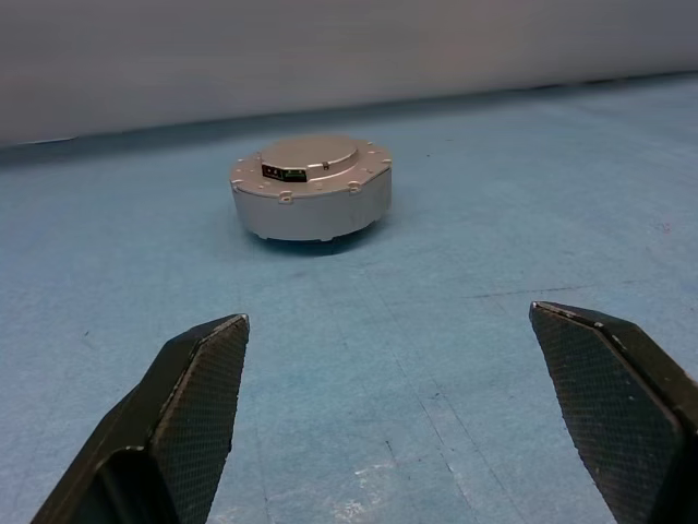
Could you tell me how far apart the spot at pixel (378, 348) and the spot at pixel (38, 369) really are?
163 mm
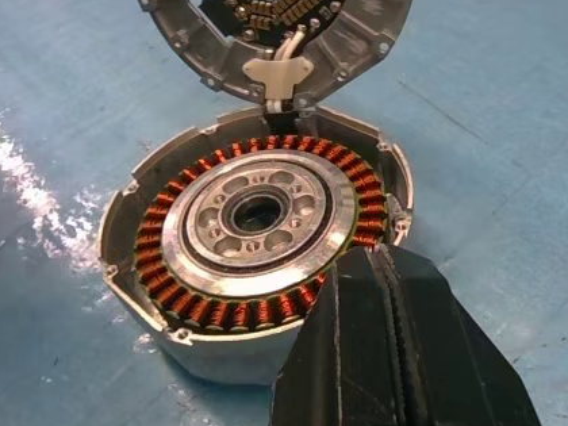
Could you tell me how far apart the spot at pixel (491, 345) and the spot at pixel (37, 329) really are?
170 mm
